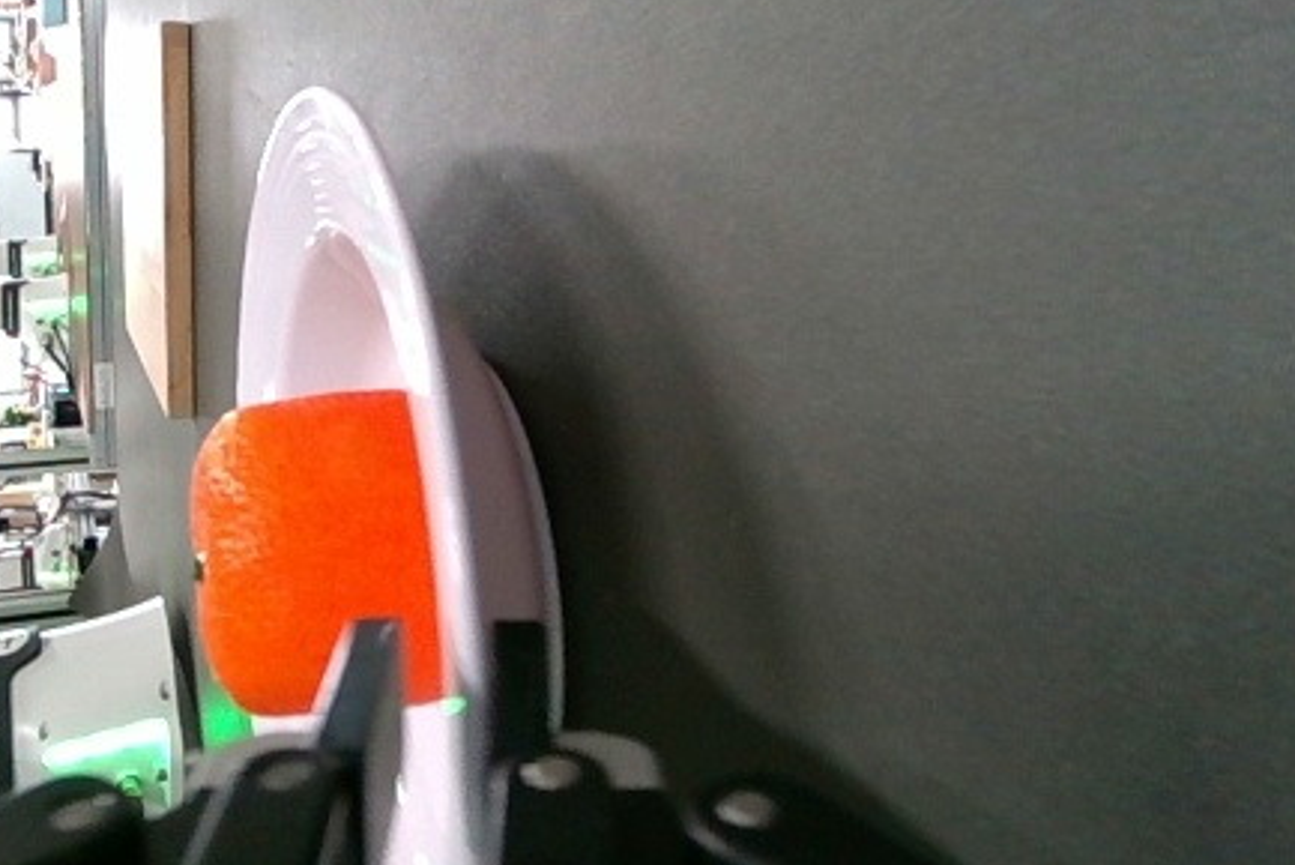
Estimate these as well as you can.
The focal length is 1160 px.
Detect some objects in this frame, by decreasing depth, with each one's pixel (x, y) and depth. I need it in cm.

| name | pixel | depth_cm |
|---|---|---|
| wooden board | [154, 97] | 70.3 |
| orange fruit | [309, 519] | 21.3 |

